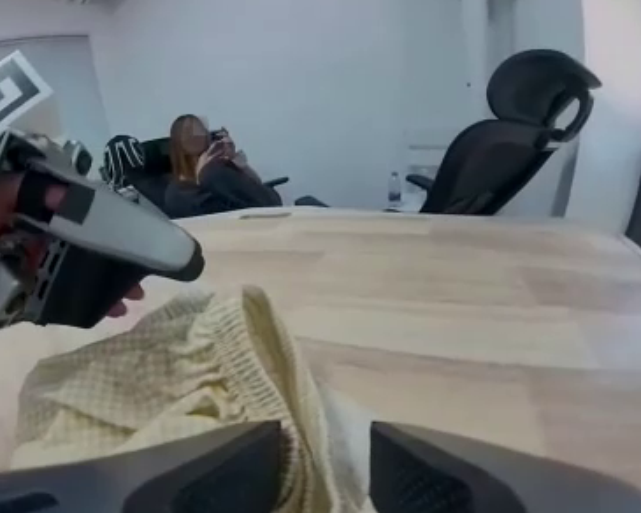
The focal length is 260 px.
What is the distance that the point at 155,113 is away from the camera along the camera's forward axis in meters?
2.040

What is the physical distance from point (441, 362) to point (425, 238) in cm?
22.3

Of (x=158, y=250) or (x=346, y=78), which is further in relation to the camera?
(x=346, y=78)

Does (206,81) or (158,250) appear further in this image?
(206,81)

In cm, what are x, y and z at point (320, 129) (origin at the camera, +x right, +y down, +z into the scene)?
(0.0, -87.4, 175.0)

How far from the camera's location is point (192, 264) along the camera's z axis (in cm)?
14.1

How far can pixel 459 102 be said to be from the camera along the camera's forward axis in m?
1.423

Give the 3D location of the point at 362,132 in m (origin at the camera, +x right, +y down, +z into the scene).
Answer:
(0.275, -0.821, 1.681)

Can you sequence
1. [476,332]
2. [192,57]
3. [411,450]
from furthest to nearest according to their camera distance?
[192,57] → [476,332] → [411,450]

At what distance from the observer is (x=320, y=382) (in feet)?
0.508

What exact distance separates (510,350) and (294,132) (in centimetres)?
192.8

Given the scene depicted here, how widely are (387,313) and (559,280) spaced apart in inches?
8.07

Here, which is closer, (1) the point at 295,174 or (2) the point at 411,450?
(2) the point at 411,450

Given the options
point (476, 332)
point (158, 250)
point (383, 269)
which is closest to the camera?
point (158, 250)

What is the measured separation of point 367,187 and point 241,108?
43.52 inches

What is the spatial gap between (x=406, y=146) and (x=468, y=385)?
1758mm

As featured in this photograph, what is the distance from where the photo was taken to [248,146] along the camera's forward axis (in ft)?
6.409

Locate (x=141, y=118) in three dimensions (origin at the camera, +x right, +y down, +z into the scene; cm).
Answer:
(-165.9, -133.7, 210.0)

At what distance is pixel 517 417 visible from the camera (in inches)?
4.55

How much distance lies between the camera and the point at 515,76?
0.369 metres

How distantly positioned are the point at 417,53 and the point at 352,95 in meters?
0.479

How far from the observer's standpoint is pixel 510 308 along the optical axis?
20.1cm

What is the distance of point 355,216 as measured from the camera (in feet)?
1.517
